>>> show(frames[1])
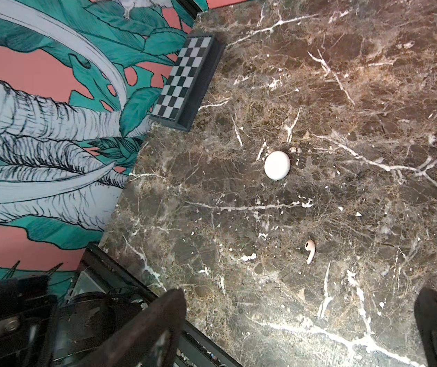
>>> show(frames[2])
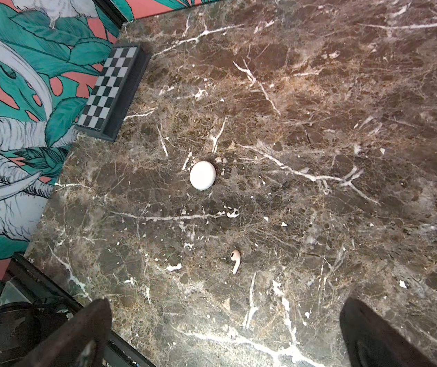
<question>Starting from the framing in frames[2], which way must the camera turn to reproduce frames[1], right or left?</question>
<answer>left</answer>
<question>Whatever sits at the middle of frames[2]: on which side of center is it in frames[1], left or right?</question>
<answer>right</answer>
